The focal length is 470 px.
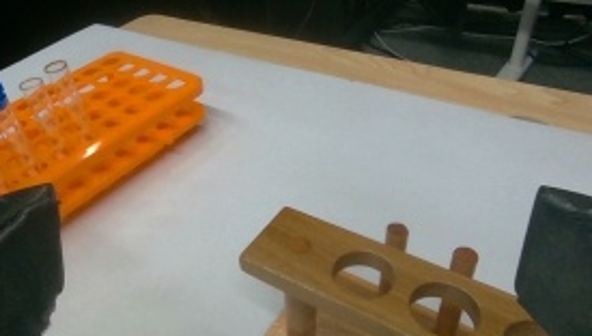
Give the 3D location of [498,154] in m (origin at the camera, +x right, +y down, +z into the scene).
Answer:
(0.148, -0.010, 0.365)

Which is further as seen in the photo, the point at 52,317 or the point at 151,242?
the point at 151,242

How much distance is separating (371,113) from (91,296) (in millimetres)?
270

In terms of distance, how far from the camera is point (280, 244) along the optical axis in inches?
7.44

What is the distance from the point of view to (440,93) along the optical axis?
0.473m

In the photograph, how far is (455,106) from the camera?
41.8 cm

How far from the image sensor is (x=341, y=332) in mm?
234

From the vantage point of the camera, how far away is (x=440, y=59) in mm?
1791

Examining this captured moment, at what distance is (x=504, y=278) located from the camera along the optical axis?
0.277m

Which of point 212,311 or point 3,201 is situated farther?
point 212,311

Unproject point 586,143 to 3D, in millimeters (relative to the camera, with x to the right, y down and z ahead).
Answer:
(211, -18, 369)

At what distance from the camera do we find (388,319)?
16.1 centimetres

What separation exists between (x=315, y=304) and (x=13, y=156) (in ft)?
0.848

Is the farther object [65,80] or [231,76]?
[231,76]

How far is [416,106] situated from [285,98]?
0.117m

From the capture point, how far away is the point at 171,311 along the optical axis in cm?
26.4

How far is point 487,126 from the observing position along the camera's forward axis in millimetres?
393

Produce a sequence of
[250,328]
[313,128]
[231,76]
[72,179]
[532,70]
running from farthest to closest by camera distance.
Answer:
[532,70] → [231,76] → [313,128] → [72,179] → [250,328]

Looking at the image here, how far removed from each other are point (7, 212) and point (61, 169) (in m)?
0.256

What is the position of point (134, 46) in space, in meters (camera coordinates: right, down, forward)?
(-0.200, -0.150, 0.560)

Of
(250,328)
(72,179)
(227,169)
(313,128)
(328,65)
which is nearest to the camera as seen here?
(250,328)

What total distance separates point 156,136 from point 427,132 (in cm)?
21.8
